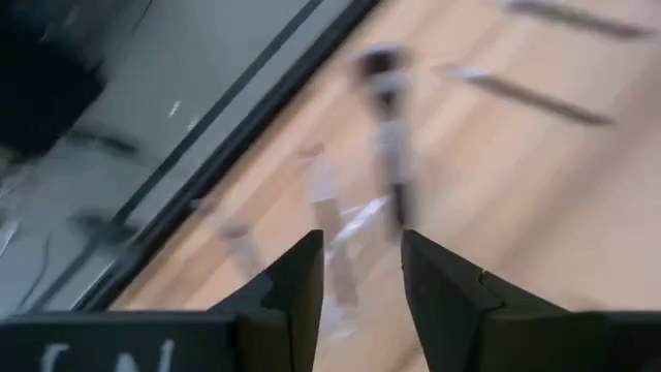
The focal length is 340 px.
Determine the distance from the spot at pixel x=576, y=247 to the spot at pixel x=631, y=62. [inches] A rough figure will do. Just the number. 6
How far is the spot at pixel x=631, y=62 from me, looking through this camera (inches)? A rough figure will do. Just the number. 11
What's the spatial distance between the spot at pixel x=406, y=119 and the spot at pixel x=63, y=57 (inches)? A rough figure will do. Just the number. 86
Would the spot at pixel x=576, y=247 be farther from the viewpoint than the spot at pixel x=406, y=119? No.
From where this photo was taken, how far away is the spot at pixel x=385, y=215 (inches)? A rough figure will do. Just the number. 11
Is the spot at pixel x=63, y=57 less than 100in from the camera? Yes.
